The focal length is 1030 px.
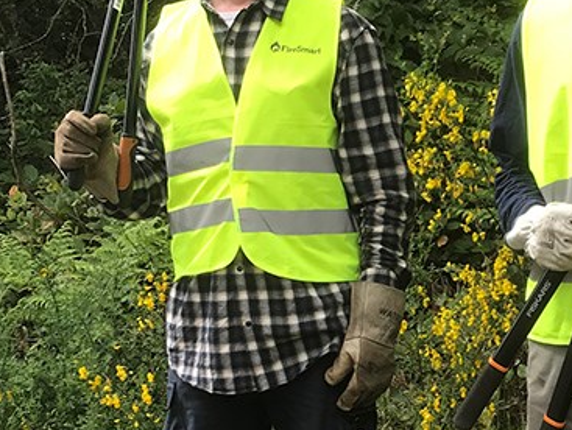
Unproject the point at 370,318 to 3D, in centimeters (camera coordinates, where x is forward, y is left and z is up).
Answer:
(257, -21, -26)

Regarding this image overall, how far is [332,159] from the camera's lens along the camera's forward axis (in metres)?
2.69

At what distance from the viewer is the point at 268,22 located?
8.80ft

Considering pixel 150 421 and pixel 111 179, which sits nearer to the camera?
pixel 111 179

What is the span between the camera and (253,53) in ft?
8.79

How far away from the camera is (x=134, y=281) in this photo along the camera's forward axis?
16.6 ft

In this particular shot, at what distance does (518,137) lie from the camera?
2297mm

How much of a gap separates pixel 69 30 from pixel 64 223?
110 inches

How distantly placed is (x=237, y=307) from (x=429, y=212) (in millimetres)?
2013

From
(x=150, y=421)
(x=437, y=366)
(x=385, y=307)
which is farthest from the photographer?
(x=150, y=421)

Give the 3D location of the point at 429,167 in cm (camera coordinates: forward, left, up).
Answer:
(407, -57, 19)

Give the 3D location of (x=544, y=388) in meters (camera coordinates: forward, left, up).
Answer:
(2.14, -0.55, -0.37)

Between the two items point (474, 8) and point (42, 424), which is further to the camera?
point (474, 8)

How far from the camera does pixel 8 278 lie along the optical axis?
5879 mm

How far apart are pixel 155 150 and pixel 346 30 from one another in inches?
25.8

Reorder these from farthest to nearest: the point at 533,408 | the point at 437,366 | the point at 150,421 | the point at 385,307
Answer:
the point at 150,421
the point at 437,366
the point at 385,307
the point at 533,408

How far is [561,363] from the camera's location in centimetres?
209

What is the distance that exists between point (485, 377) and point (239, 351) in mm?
696

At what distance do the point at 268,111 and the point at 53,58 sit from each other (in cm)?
657

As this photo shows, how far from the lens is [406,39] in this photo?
20.3ft

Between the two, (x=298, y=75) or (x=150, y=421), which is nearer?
(x=298, y=75)

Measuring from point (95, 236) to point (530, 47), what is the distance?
439 cm

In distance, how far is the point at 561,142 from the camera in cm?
213
